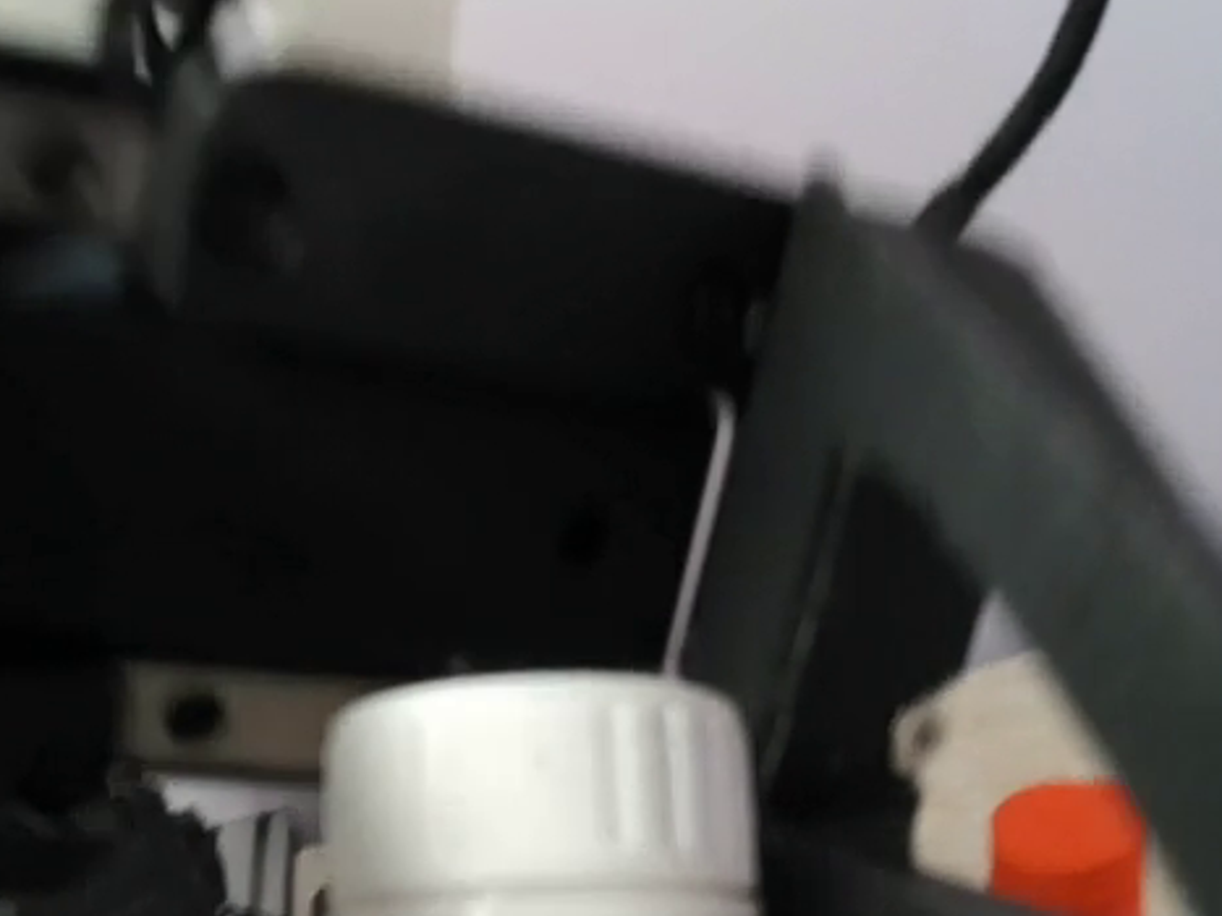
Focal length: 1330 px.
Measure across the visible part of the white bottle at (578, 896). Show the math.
True size ~ 2.6 cm
Edge pixels: (331, 896), (749, 896)
Size in pixels = 749 - 331 = 418 px
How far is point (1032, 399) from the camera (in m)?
0.08
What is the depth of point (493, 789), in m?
0.08
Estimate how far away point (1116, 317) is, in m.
0.74
